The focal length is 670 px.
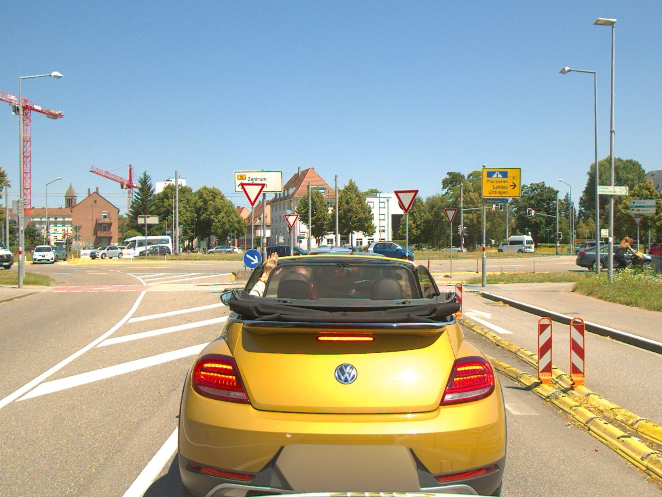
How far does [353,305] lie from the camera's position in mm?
3832

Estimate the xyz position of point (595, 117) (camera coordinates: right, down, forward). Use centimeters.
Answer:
(1305, -612, 3258)

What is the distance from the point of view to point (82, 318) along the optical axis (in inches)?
601

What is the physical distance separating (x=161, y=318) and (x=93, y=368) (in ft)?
20.3

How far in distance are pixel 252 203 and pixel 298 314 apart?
17.9 m

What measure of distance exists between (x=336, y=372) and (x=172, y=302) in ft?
52.7

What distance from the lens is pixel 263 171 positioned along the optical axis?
25472mm

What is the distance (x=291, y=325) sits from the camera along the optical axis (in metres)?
3.48

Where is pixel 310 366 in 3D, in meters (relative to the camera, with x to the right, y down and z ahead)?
(-0.10, 0.56, 3.33)

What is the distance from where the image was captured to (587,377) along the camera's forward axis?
7863mm

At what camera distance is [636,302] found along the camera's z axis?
52.1 ft

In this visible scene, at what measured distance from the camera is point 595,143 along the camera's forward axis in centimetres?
3254

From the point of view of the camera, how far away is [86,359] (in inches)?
370

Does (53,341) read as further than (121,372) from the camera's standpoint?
Yes

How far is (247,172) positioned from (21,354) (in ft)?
52.2

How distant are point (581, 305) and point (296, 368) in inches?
559

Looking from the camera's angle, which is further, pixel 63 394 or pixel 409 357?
pixel 63 394

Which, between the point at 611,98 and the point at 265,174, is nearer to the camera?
the point at 611,98

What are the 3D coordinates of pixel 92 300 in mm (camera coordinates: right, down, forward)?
(-7385, 1528, 20932)

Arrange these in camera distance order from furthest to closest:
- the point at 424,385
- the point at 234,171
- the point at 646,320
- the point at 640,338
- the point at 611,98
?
1. the point at 234,171
2. the point at 611,98
3. the point at 646,320
4. the point at 640,338
5. the point at 424,385

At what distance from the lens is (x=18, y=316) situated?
16331 mm

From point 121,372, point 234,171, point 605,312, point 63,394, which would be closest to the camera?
point 63,394

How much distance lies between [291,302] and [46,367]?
5.64 meters
